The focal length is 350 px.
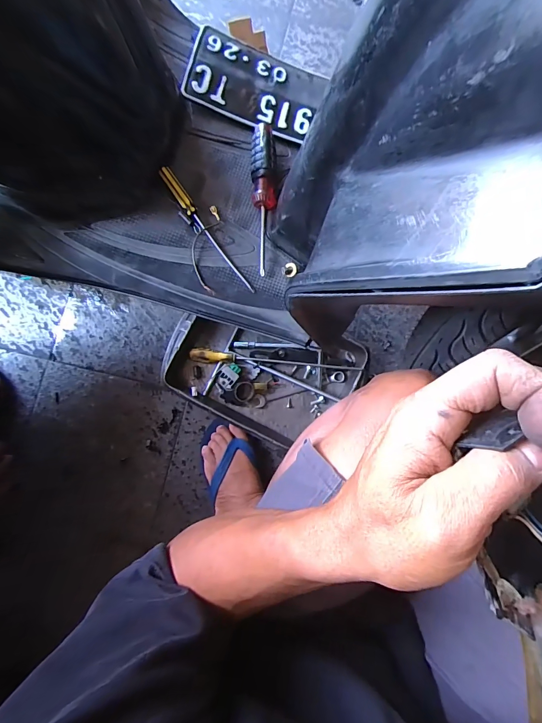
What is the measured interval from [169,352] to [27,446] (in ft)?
0.905

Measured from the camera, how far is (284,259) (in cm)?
46.9

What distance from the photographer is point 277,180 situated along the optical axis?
1.493 ft

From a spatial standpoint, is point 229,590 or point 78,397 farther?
point 78,397

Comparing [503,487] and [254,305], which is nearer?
[503,487]

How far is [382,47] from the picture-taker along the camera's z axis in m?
0.207

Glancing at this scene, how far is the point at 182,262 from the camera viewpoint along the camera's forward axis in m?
0.444

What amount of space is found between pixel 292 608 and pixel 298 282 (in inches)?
12.86

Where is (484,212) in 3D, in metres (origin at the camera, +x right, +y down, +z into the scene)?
(0.108, -0.075, 0.178)

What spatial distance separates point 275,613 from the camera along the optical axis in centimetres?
35.6

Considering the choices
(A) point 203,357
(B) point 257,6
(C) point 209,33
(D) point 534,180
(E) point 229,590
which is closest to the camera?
(D) point 534,180

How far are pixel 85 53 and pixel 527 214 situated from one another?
391mm

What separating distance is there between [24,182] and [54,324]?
0.437m

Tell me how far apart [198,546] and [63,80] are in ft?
1.374

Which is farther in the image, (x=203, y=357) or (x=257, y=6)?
(x=257, y=6)

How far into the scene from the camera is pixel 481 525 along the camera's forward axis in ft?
0.450

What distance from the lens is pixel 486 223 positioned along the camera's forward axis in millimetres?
175

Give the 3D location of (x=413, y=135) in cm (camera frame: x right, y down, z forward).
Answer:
(8.7, -13.8, 21.5)

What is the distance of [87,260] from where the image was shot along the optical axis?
42.2 cm

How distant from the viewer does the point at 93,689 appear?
0.200 meters

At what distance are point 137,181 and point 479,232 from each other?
0.368 metres

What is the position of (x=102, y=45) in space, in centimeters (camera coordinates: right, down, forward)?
(-15.7, -29.3, 32.6)

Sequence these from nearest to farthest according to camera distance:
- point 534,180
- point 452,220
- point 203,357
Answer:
point 534,180 → point 452,220 → point 203,357
